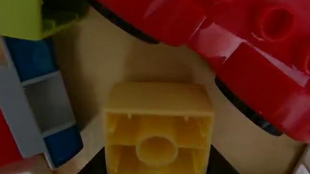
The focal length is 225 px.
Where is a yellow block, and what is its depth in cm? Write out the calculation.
Pixel: (156, 161)
Edges: (105, 144), (210, 144)
Apparent size = 210 − 105 = 105 px
True size ≈ 3.2 cm
Depth = focal length × true size / apparent size = 225 × 3.2 / 105 = 6.9 cm
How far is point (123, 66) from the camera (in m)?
0.084
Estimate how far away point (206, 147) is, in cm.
6.7
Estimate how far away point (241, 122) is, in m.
0.092
